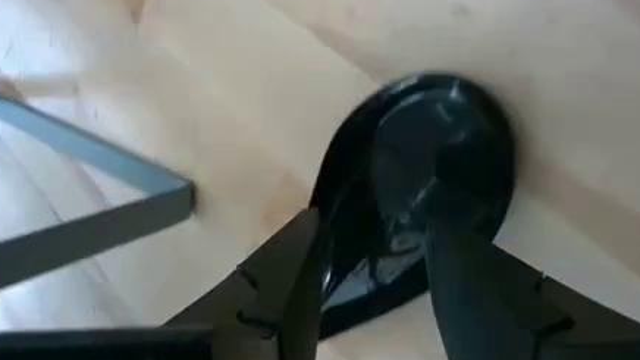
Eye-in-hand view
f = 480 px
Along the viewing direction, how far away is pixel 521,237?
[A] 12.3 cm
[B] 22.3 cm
[A]

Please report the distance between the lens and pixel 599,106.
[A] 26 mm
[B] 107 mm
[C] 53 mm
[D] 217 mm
[B]

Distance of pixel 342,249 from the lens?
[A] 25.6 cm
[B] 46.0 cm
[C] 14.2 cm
[C]

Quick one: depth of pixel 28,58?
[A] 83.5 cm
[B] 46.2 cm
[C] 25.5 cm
[C]

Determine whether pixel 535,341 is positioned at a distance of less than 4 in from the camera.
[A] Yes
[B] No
[A]

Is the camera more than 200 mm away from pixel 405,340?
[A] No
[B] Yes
[A]

